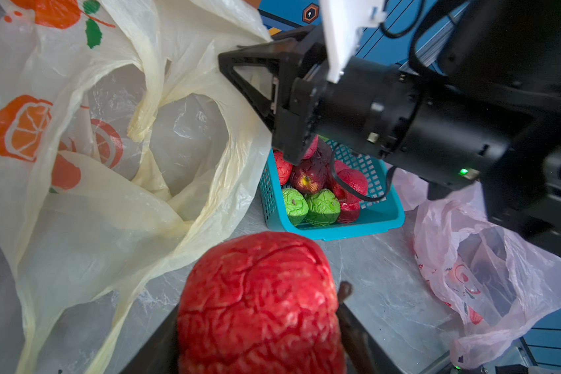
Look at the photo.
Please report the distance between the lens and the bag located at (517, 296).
45.3 cm
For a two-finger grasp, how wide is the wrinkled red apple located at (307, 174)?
6.5 cm
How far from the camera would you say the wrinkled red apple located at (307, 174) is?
39.7 cm
